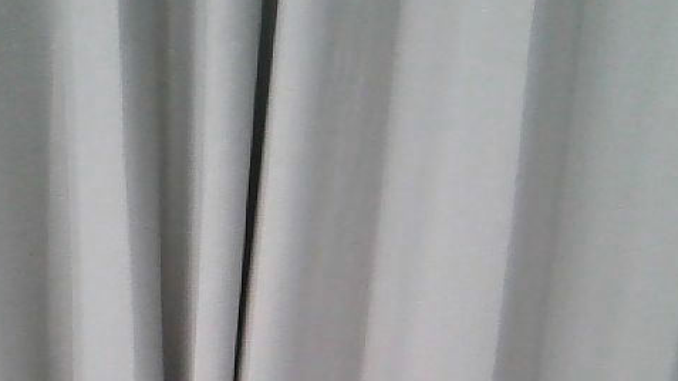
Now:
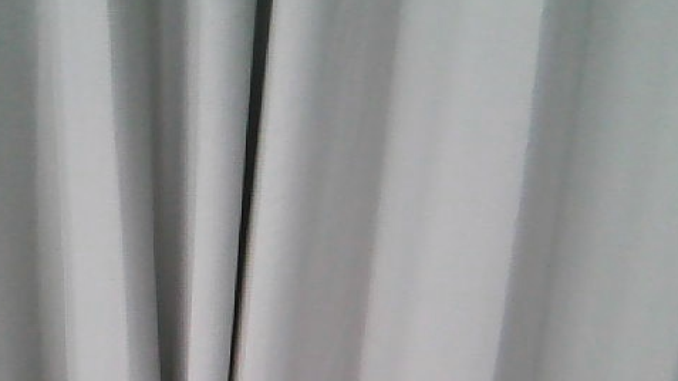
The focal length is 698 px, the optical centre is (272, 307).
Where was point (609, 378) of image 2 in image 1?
out of view
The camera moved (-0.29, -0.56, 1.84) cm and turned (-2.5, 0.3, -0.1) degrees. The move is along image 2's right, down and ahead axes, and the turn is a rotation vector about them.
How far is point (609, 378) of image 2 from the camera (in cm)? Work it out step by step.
Match in image 1: out of view, so can't triangulate
Depth by eye: about 64.1 cm
